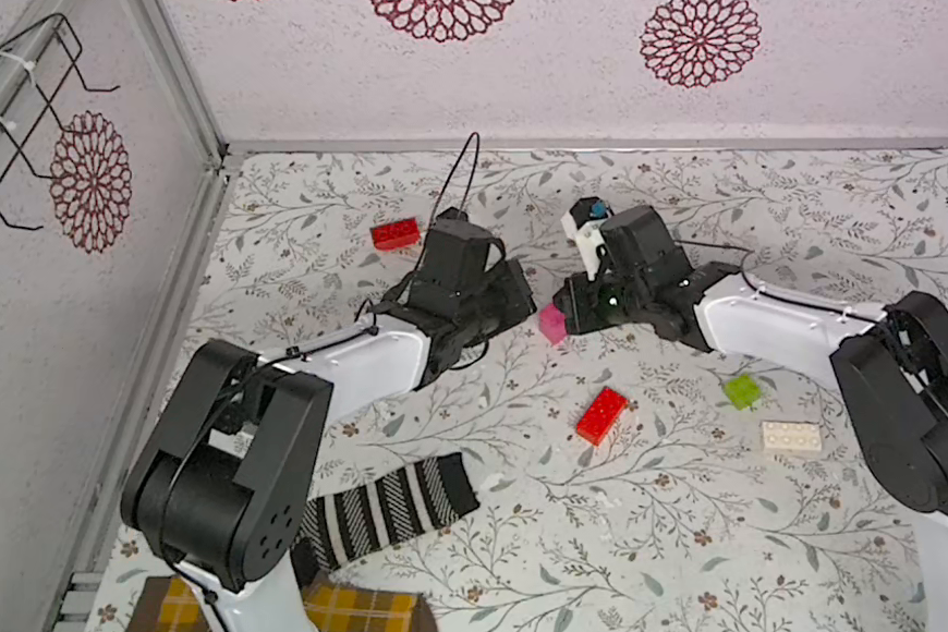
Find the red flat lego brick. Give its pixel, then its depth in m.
(608, 408), 0.946 m
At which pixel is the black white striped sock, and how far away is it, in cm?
(367, 517), 87.5 cm
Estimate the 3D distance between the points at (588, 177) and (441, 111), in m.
0.246
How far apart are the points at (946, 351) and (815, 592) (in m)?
0.394
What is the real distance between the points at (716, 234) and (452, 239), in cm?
49.6
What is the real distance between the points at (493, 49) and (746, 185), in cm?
41.9
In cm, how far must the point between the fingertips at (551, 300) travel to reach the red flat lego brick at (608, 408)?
14.4
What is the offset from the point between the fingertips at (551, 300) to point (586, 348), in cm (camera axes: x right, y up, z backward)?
4.3, -6.4, -3.5
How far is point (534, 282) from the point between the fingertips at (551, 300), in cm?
10.2
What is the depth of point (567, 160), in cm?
123.2
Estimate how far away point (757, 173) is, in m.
1.215
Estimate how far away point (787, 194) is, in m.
1.185
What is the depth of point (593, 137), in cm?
127.9
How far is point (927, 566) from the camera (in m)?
0.625
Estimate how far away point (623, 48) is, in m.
1.162
